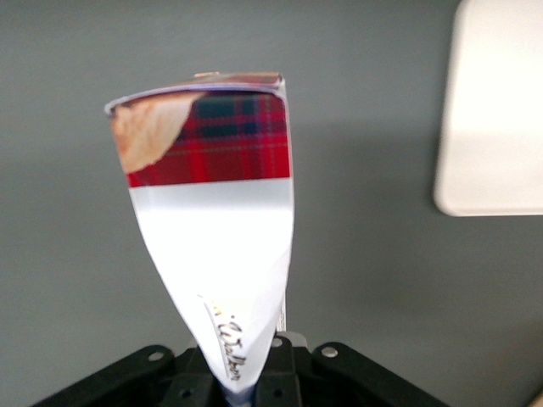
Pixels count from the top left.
the surface at (310, 207) camera distance: 45.0 centimeters
camera-to-surface at (120, 132) distance: 7.9 centimeters
depth to the surface at (474, 210): 43.5 centimeters
farther one between the surface at (175, 390) and the tray at (496, 102): the tray at (496, 102)
nearest pick (the box at (222, 213), the surface at (304, 16)): the box at (222, 213)
